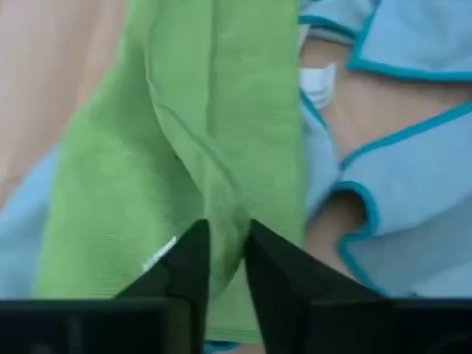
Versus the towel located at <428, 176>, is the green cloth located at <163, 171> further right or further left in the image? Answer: left
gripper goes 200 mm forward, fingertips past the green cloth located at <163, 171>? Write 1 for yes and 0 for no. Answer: 1
